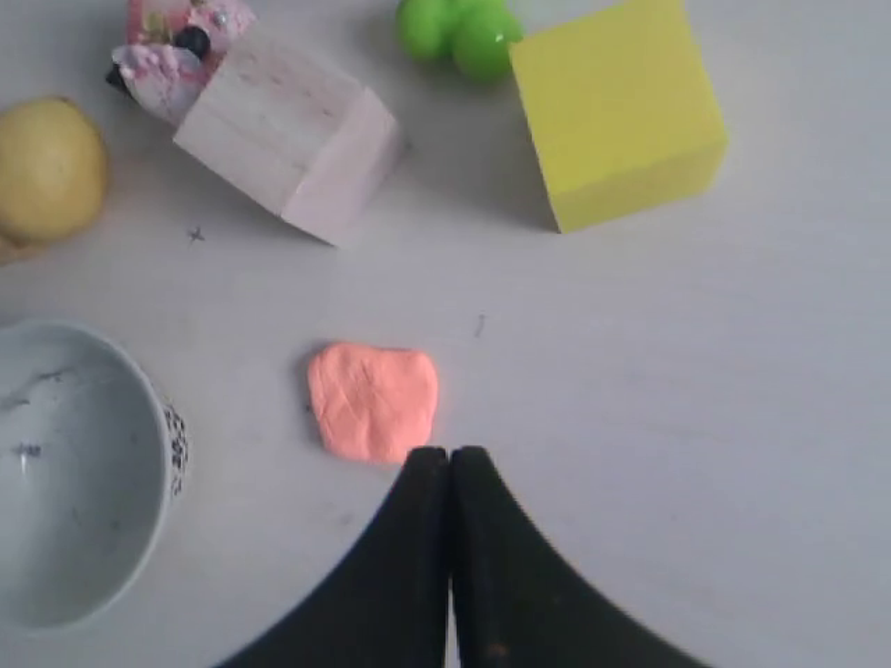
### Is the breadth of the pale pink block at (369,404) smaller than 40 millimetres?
Nope.

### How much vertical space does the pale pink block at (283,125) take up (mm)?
It's 63 millimetres tall.

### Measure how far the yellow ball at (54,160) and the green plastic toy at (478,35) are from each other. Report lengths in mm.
About 200 millimetres.

